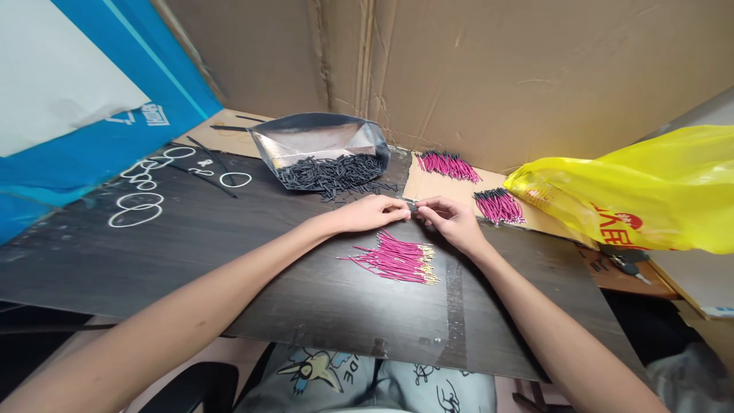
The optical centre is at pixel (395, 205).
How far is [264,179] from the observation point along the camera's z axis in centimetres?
34.3

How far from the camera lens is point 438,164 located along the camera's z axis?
0.44 metres

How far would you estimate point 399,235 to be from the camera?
314mm

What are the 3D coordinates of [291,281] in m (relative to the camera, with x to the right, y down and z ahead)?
(-0.135, 0.131, 0.235)

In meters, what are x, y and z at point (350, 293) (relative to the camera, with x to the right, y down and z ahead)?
(-0.059, 0.154, 0.237)

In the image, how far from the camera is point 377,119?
433 millimetres

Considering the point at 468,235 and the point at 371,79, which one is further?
the point at 371,79

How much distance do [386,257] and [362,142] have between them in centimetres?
30.5

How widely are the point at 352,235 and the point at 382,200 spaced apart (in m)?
0.10

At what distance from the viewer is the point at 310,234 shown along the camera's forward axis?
217mm

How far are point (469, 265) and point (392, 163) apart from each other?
0.33 m

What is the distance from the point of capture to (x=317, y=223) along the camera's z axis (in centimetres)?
22.4

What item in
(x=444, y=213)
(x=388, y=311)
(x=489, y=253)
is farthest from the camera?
(x=444, y=213)

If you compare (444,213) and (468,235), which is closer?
(468,235)

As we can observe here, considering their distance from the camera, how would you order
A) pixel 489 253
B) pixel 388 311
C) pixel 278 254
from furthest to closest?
pixel 489 253 > pixel 388 311 > pixel 278 254

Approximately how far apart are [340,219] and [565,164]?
44.6cm

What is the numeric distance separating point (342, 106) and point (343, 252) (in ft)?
1.40

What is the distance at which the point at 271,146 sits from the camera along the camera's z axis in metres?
0.31

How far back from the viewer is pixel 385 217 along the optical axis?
10.51 inches

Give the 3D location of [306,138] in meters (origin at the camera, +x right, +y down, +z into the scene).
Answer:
(-0.165, -0.164, 0.337)

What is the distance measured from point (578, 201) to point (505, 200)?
143mm

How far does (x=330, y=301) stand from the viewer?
0.23m
